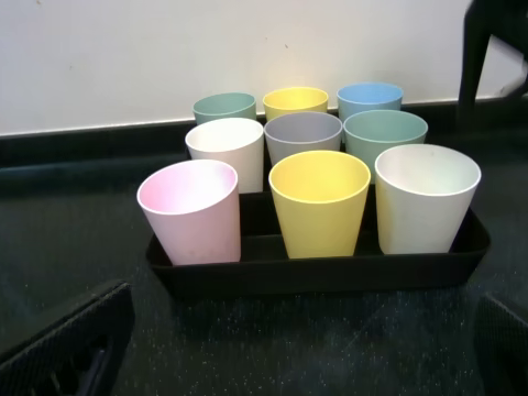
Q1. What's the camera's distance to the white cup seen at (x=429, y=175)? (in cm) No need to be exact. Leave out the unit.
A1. 31

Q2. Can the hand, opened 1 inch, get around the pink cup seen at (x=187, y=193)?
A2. No

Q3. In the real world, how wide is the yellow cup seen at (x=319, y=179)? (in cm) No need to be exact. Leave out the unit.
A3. 7

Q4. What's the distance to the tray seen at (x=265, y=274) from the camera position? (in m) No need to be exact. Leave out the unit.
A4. 0.28

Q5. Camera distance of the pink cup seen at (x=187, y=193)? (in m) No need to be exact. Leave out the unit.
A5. 0.32

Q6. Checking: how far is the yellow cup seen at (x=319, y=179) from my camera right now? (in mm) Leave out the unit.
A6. 318

